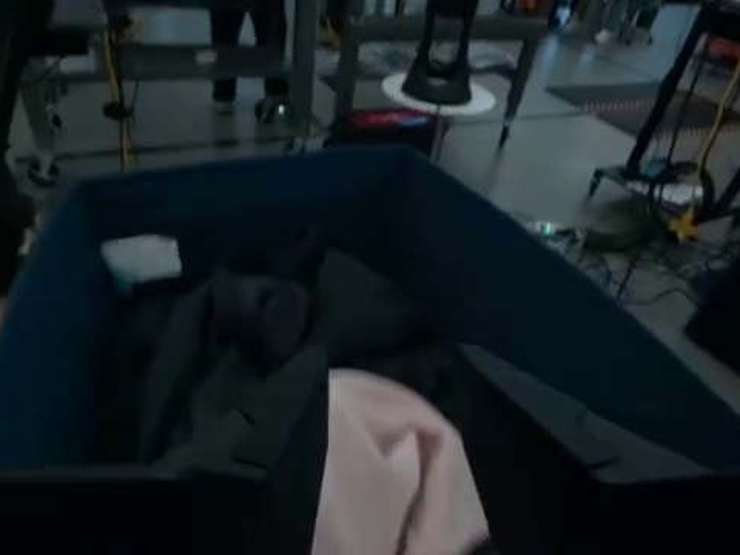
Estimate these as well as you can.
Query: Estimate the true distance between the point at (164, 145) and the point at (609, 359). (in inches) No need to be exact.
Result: 103 in
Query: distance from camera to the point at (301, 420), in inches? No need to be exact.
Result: 3 in
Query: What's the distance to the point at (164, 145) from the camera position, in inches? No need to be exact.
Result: 98 in
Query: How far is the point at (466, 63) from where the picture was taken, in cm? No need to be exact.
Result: 166 cm
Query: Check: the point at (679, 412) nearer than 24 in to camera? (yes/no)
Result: yes
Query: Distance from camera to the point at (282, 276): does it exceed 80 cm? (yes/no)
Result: no
